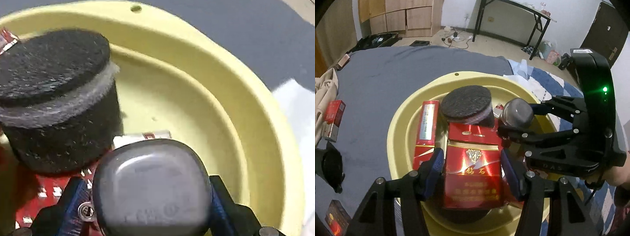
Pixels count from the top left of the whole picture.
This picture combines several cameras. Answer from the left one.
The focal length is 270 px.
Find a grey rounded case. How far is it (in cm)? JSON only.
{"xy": [150, 197], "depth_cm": 8.9}
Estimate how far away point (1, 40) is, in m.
0.132
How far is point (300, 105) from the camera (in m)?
0.153
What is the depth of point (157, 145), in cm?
9.7
